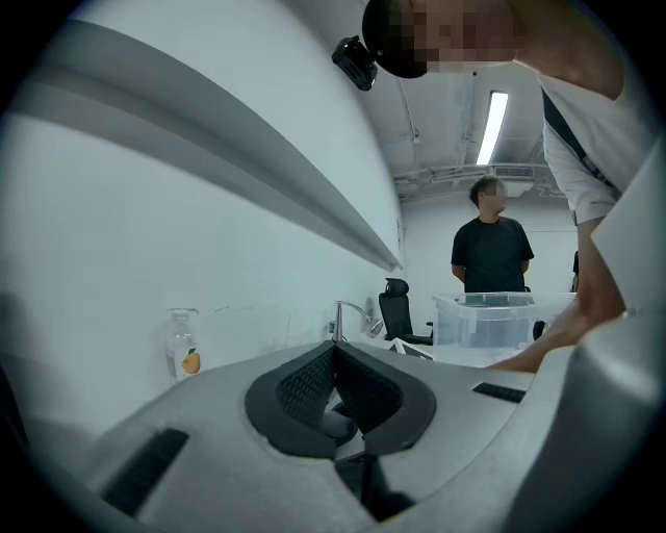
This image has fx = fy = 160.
Operator: what's the gap in depth from the point at [350, 147] to the point at [364, 257]
Robot: Something like 0.60 metres.
Operator: what's the gap in depth from the point at [387, 305] to the point at [375, 135]
Robot: Something like 0.34 metres.
Operator: what's the gap in depth from the point at [219, 244] to the point at [377, 162]
Robot: Something like 1.13 metres.
